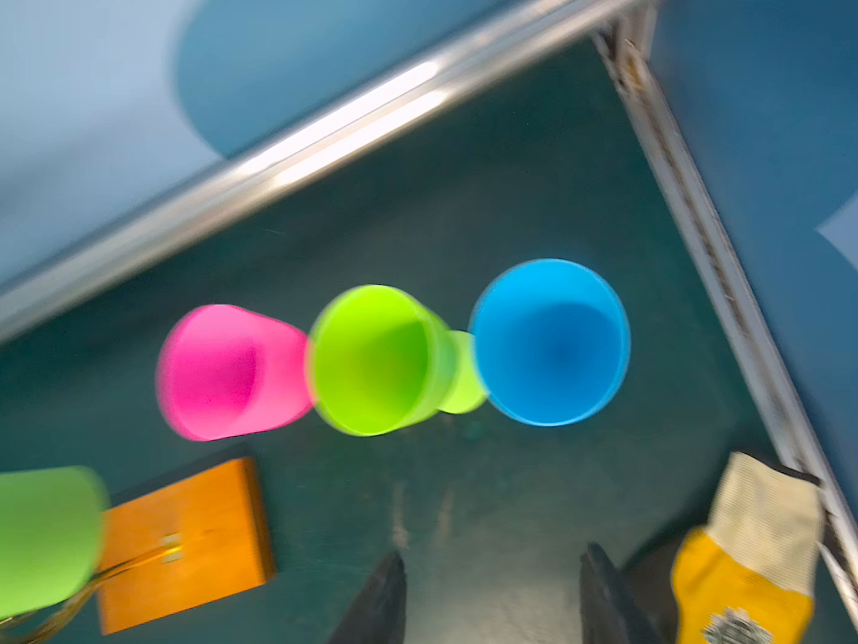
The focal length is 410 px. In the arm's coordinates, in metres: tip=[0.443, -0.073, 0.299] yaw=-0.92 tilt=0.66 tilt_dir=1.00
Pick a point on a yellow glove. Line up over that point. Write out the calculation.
Yellow glove: at (746, 562)
Spot straight below the gripper: (564, 453)
Offset right in the image ≈ 0.131 m
Offset up in the image ≈ -0.066 m
Image right, in the arm's axes = (cos(yaw), sin(yaw)) = (cos(-0.92), sin(-0.92)) = (0.606, -0.796)
Image up, in the arm's axes = (-sin(yaw), cos(yaw)) = (0.796, 0.606)
Move = offset right × image right + offset up × image up = 0.131 × (0.606, -0.796) + (-0.066) × (0.796, 0.606) = (0.027, -0.144) m
Target = tip + move = (0.443, -0.073) + (0.027, -0.144) = (0.470, -0.217) m
Length of the move = √(0.027² + (-0.144)²) = 0.147 m
Lined up to begin with (within 0.02 m)? 0.147 ≥ 0.02, so no
